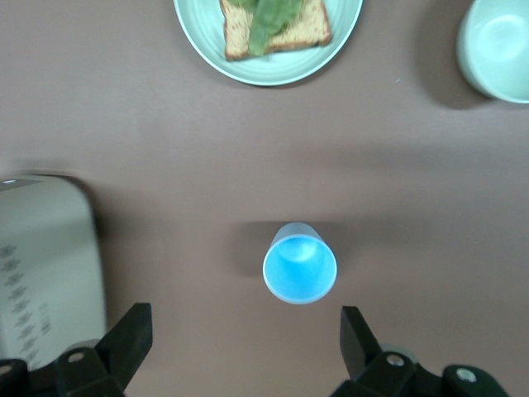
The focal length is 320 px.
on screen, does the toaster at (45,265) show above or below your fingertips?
above
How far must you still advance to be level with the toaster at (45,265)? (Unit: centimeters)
15.3
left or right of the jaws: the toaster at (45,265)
left
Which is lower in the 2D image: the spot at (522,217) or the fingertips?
the fingertips
